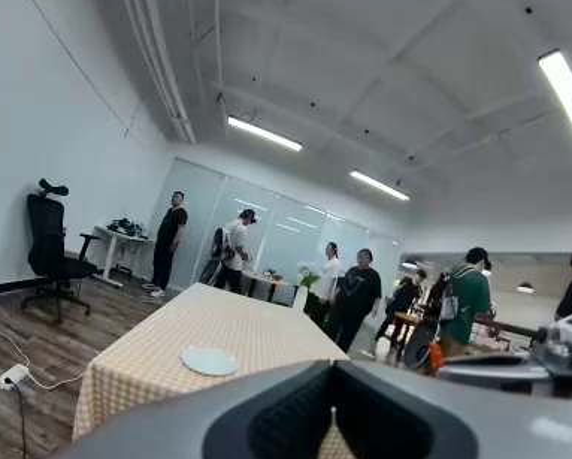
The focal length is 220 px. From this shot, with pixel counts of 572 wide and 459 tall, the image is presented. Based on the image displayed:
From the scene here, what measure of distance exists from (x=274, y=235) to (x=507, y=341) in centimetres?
397.3

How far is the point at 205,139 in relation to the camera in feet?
14.20

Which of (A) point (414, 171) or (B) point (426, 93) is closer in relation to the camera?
(B) point (426, 93)

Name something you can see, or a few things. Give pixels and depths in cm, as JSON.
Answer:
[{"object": "plate", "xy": [208, 359], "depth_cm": 55.4}]

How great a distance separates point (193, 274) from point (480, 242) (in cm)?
512.6

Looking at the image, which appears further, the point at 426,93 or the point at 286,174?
the point at 286,174

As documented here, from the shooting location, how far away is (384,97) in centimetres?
291.9

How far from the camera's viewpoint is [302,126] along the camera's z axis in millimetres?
4030

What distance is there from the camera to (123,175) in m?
3.02

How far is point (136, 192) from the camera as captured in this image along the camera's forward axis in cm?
351.2

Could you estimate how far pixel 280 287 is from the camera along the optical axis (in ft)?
13.48

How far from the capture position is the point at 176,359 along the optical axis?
0.51 metres

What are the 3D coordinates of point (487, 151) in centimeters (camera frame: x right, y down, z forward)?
(327.8, -139.0, 277.2)

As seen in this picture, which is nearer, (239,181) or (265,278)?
(265,278)

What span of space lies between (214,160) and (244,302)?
363.6cm

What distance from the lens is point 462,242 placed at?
10.932 ft

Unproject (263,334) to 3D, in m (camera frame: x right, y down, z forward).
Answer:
(-0.106, 0.446, 0.915)

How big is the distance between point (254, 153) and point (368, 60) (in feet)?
8.90
